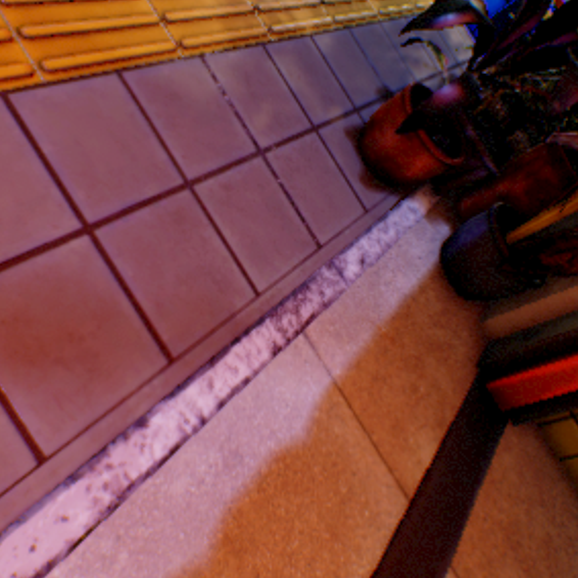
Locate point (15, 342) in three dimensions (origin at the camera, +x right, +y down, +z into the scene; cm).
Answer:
(-48, 9, 115)

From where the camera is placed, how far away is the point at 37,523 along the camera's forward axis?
42.3 inches

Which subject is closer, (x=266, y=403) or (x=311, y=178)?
(x=266, y=403)

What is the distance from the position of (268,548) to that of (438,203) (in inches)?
64.8

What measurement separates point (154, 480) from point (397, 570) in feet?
2.32

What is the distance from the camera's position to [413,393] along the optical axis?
1983mm

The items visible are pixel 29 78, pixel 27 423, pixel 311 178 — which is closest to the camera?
pixel 27 423

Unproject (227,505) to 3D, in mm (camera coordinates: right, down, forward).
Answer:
(-126, 429, 1355)

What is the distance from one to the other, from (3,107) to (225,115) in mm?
679

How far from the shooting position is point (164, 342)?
1385mm

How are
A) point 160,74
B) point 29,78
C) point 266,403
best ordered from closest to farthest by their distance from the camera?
point 29,78 → point 266,403 → point 160,74

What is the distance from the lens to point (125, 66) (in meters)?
1.61

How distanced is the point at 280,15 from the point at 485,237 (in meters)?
1.07

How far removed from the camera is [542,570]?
6.95ft

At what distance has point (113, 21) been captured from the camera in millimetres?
1621

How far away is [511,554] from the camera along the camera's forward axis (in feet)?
6.66

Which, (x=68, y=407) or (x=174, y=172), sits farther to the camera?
(x=174, y=172)

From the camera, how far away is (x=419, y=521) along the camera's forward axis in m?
1.76

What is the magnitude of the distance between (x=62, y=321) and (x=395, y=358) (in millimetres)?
1067

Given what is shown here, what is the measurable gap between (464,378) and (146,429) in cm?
128

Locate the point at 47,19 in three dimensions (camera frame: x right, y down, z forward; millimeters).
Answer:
(-569, -638, 1476)

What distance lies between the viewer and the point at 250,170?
5.97 feet

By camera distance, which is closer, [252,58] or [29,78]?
[29,78]
